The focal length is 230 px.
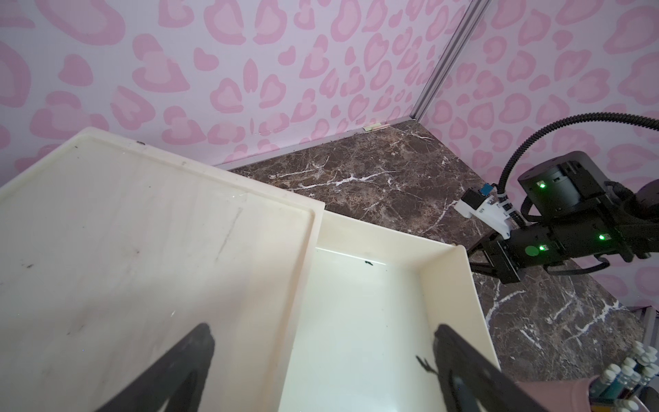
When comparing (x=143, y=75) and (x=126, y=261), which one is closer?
(x=126, y=261)

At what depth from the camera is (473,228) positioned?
0.54 meters

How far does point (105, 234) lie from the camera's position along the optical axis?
5.67 inches

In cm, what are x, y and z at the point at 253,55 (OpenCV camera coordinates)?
(-11.7, -24.0, 39.4)

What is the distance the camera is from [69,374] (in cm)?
10.6

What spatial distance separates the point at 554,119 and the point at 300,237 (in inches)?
28.82

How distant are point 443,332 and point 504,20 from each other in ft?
2.60

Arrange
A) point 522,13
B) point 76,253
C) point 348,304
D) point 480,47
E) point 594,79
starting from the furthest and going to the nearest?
point 480,47 → point 522,13 → point 594,79 → point 348,304 → point 76,253

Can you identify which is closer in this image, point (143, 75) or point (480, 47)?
point (143, 75)

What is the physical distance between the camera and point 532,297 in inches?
18.33

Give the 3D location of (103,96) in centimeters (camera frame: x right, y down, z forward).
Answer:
(-30.3, -14.1, 31.9)

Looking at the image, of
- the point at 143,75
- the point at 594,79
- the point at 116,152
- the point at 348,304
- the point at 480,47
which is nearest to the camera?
the point at 116,152

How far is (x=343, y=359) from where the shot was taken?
0.658 feet

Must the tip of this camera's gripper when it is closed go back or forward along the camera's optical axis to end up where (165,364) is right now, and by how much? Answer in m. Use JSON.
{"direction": "back", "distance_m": 0.024}

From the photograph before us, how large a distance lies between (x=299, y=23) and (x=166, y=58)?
0.719 ft

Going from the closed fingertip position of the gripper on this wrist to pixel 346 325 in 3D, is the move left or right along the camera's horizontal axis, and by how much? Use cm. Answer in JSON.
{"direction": "right", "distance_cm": 2.2}

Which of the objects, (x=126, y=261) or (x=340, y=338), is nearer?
(x=126, y=261)

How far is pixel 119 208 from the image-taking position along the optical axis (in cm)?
15.5

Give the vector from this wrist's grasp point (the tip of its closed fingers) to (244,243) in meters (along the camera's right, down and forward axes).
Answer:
(-0.055, -0.025, 0.067)

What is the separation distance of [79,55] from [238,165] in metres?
0.26

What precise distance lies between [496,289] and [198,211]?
54.6 centimetres

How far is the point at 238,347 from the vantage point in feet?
0.42

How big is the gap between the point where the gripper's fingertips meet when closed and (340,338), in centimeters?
13.1

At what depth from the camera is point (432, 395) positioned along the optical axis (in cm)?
20.5

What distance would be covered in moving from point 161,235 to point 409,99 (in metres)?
0.79

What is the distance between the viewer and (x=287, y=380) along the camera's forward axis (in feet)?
0.59

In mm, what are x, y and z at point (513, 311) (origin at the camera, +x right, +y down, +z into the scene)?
(366, 190, 438)
